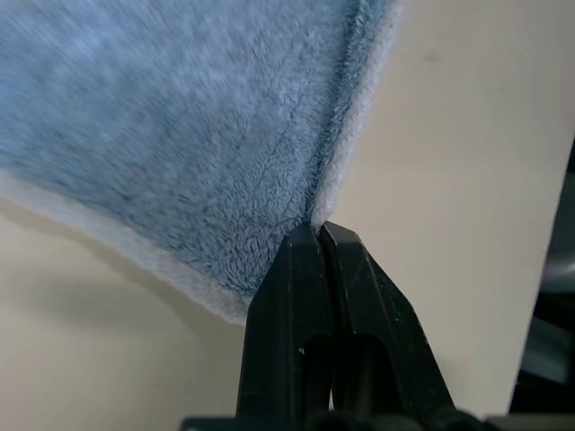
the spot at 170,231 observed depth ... 9.1 cm
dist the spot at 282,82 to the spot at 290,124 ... 1.3 cm
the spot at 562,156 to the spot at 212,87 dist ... 12.7 cm
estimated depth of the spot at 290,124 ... 10.0 cm
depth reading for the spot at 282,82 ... 10.2 cm
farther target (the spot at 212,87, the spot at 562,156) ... the spot at 562,156
